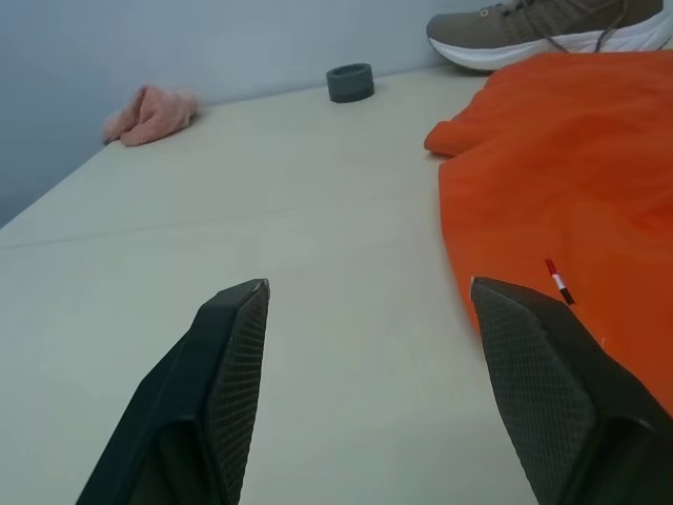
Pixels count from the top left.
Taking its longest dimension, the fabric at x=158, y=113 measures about 0.15 m.
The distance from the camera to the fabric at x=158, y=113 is 0.58 m.
